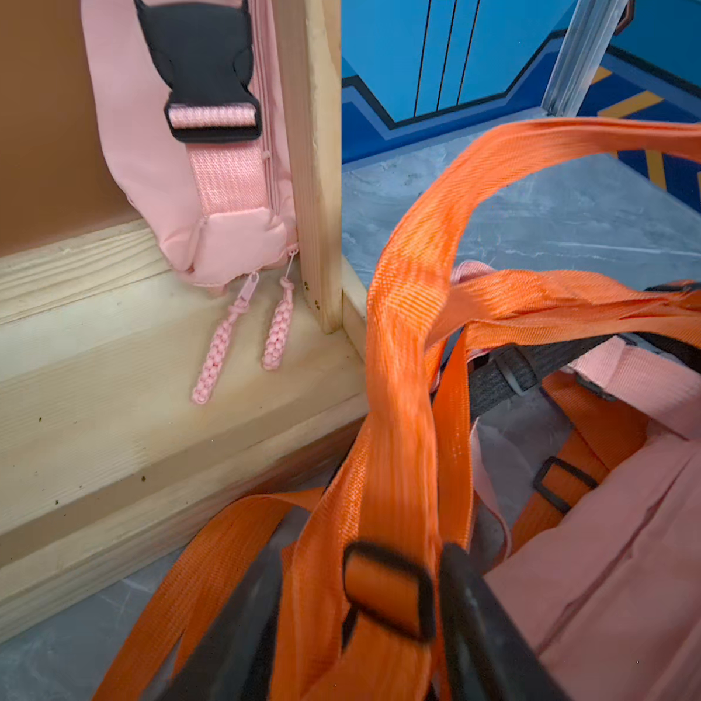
### Which direction along the image's vertical axis must the gripper shift to point at the black buckle at x=202, y=66?
1: down 2: up
2: up

### Work out how far the black buckle at x=202, y=66 is from the camera's viewpoint.
1: 13 inches 2: 7 inches
2: 7 inches

### Is the black buckle at x=202, y=66 to the gripper's left or to its right?
1: right 2: left
2: left

